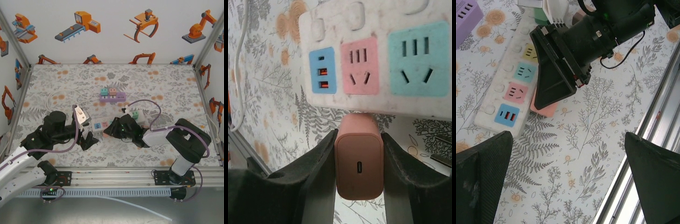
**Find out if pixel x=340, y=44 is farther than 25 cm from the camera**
No.

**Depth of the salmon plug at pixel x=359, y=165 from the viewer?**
11.9 cm.

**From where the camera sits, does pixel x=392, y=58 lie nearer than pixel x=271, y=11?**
Yes.

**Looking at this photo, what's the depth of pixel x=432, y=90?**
9.8 cm.

